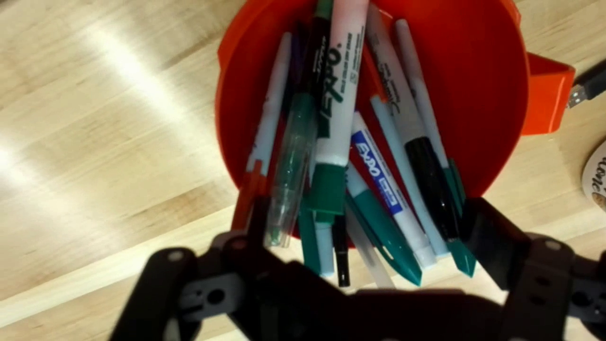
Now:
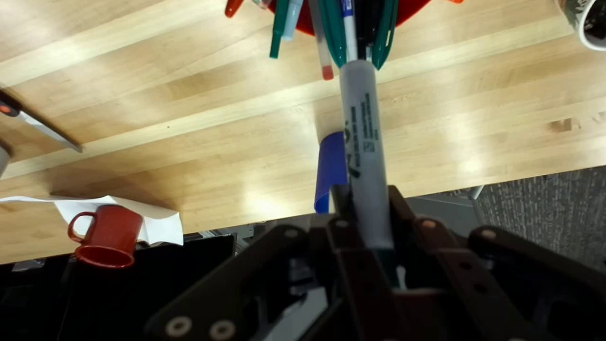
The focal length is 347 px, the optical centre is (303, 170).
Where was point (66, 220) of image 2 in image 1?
out of view
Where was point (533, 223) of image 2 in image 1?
out of view
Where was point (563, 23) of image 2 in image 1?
[601, 214]
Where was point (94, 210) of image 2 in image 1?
out of view
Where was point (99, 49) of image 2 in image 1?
[76, 293]
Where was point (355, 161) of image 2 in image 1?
moved
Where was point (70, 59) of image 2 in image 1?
[44, 307]
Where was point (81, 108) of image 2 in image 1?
out of view
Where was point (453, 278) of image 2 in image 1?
on the gripper
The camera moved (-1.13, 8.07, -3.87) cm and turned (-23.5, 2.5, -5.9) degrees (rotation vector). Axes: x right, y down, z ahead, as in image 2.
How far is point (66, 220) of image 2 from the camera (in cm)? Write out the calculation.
Match in image 1: out of view, so can't triangulate
Estimated depth ≈ 64.5 cm
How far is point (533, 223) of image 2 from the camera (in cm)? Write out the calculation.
Match in image 1: out of view, so can't triangulate
Estimated depth ≈ 226.5 cm
